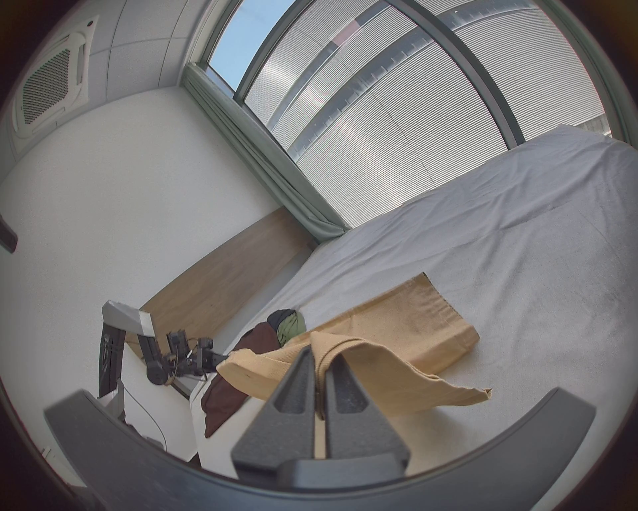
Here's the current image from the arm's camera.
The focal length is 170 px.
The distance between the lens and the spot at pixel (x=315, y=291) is 72.3 centimetres.
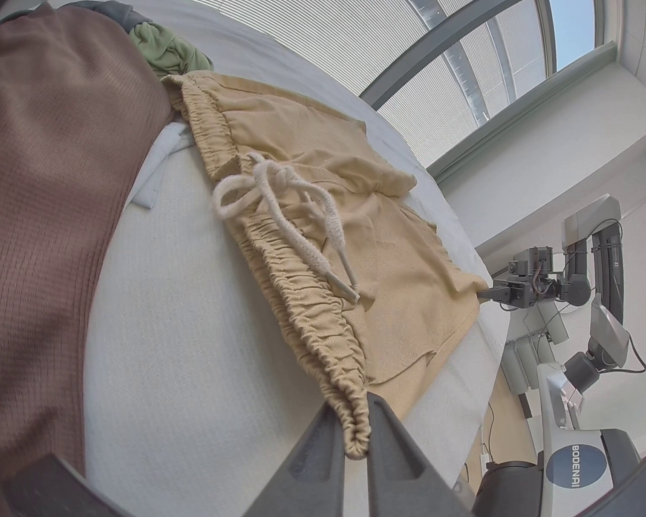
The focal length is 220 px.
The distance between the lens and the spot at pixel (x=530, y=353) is 146.4 centimetres.
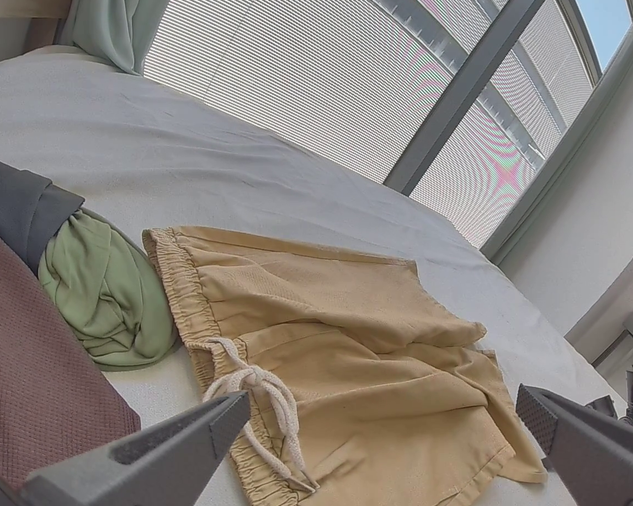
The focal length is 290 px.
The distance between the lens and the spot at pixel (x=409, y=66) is 116.3 centimetres.
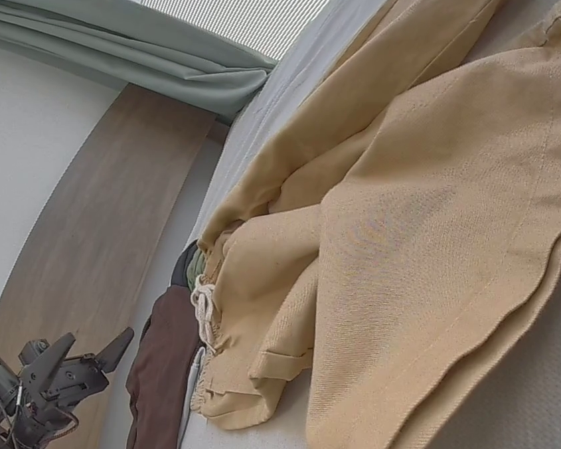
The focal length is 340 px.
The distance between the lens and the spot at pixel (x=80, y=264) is 100.3 centimetres.
